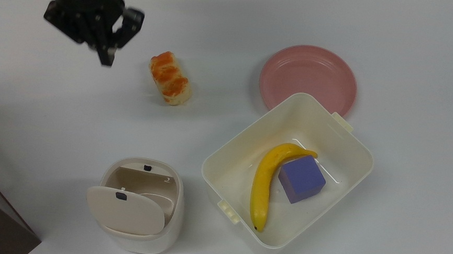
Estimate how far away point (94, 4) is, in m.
0.54
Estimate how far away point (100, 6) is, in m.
0.54
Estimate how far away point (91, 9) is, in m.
0.54
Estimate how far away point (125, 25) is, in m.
0.59
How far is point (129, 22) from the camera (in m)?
0.59
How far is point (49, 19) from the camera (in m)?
0.60
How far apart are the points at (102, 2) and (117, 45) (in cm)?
8.5
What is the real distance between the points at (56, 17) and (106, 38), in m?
0.07
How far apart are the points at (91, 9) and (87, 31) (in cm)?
6.4
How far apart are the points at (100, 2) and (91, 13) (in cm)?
4.4
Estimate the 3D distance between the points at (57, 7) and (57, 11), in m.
0.007
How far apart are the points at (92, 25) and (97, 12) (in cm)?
3.1
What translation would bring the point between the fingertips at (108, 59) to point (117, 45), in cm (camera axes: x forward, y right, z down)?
-5.1, 2.5, -0.9
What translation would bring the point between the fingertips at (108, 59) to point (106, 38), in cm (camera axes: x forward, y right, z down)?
-5.6, 1.1, -1.6
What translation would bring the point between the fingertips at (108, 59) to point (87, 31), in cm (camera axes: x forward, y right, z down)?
-7.2, -0.8, -2.2
